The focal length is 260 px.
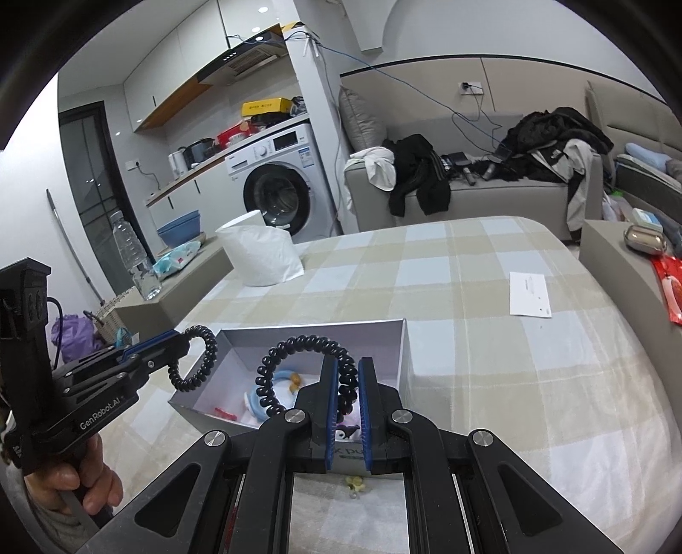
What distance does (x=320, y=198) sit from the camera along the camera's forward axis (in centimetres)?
142.0

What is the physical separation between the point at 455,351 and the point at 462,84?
187.7 cm

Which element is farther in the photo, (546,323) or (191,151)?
(191,151)

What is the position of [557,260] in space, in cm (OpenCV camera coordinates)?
(29.8, -5.2, 28.7)

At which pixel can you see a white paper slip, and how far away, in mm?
(529, 294), 254 mm

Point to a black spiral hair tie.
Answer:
[200,362]

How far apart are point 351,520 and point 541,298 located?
0.285 m

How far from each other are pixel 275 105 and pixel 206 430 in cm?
165.4

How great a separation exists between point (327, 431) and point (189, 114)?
2852mm

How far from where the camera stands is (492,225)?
1.411 ft

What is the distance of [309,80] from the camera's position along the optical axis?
3.411 feet

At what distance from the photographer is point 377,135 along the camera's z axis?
1299mm

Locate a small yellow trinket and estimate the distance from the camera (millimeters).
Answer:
(356, 484), 142 millimeters

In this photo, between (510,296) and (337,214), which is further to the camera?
(337,214)

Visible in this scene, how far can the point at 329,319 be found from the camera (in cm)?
32.2

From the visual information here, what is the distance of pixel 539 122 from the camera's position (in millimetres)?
849

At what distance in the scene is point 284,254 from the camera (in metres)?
0.463

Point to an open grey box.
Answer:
[401,341]

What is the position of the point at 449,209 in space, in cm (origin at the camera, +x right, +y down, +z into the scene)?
(45.1, -38.9, 107.2)

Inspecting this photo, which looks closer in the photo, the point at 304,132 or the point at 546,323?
the point at 546,323

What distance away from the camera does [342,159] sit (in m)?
1.301
